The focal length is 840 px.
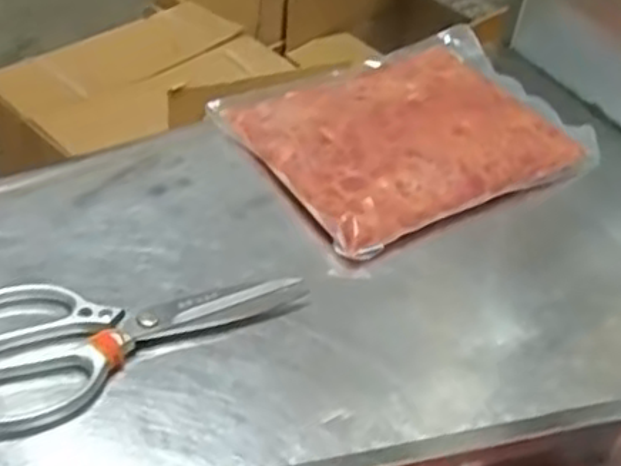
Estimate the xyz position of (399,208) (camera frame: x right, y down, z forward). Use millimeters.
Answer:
(64, -17, 601)

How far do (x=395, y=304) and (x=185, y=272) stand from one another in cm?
14.4

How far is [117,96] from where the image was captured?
1.493 metres

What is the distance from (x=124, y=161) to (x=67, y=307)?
17.1 cm

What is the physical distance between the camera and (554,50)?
0.818 m

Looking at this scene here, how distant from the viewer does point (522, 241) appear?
25.00 inches

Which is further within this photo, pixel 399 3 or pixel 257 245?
pixel 399 3

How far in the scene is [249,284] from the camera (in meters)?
0.559

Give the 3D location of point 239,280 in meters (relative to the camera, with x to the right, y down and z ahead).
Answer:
(-0.048, 0.032, 0.569)

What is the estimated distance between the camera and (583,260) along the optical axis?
61.7 centimetres

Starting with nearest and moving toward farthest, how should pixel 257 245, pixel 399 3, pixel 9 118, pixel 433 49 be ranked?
pixel 257 245
pixel 433 49
pixel 9 118
pixel 399 3

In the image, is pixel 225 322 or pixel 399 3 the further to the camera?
pixel 399 3

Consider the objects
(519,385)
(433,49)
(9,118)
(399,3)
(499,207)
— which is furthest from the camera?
(399,3)

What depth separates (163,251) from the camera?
0.577 metres

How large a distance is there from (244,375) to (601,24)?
1.602 ft

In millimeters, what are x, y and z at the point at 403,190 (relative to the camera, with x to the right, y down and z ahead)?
(68, -31, 614)

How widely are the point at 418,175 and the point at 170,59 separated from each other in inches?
40.65

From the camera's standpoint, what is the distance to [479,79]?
72.8cm

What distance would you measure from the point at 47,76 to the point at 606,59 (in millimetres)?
1029

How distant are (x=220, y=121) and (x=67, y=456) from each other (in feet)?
1.030

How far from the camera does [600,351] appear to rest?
0.554m

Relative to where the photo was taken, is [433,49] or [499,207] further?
[433,49]

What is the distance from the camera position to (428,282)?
59.5 centimetres
